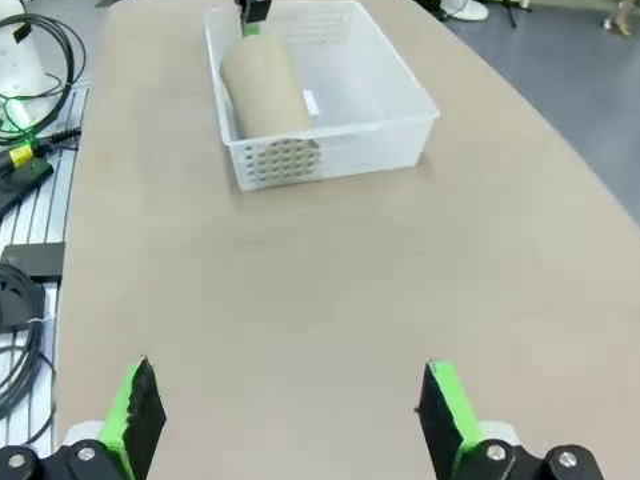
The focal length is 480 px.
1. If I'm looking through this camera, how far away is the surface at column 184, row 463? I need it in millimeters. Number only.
300
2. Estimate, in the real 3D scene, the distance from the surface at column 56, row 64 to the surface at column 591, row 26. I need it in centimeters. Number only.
374.3
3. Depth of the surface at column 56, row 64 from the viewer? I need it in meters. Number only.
2.332
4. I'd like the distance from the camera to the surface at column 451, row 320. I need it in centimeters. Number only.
38.6
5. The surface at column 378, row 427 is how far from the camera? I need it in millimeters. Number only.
325
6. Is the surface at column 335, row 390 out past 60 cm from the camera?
no
